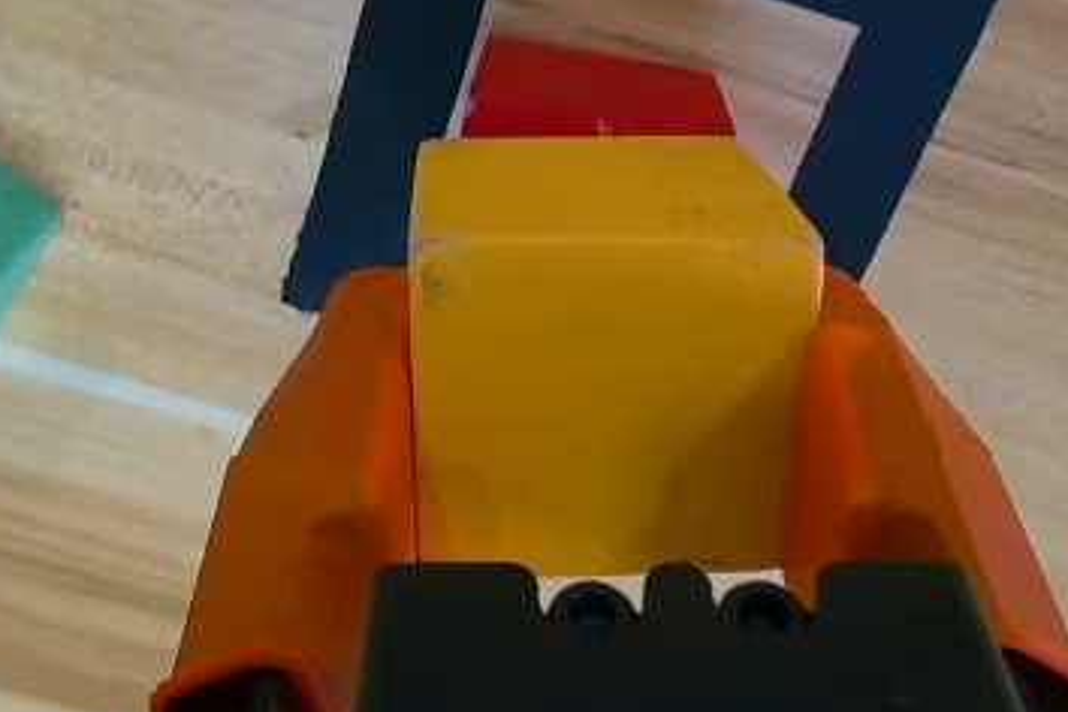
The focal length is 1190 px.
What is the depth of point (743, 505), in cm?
13.2
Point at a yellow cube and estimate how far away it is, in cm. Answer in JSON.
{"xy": [613, 291], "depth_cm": 12.1}
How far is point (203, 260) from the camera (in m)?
0.22
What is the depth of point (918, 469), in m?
0.10
